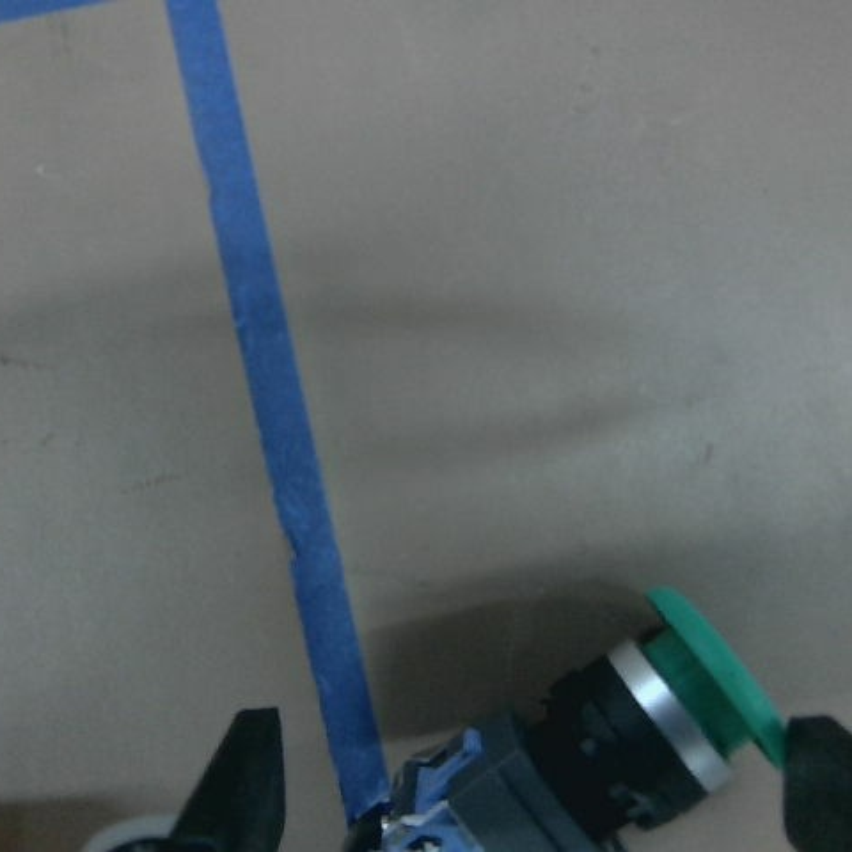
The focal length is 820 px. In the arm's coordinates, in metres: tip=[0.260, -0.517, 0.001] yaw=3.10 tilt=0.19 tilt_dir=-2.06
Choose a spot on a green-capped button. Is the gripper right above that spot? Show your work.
Green-capped button: pixel (652, 726)
Spot straight below the gripper: (526, 724)
Gap right in the picture ~ 0.021 m
Gap up in the picture ~ 0.004 m
Picture right, in the arm's axes = (cos(yaw), sin(yaw)) = (cos(3.10), sin(3.10)) = (-0.999, 0.042)
Picture up, in the arm's axes = (-sin(yaw), cos(yaw)) = (-0.042, -0.999)
Move = gap right * picture right + gap up * picture up = 0.021 * (-0.999, 0.042) + 0.004 * (-0.042, -0.999) = (-0.021, -0.003) m
New position = tip + move = (0.260, -0.517) + (-0.021, -0.003) = (0.239, -0.520) m
Length of the move = sqrt((-0.021)**2 + (-0.003)**2) = 0.021 m
Lined up (within 0.02 m)? 0.021 >= 0.02, so no
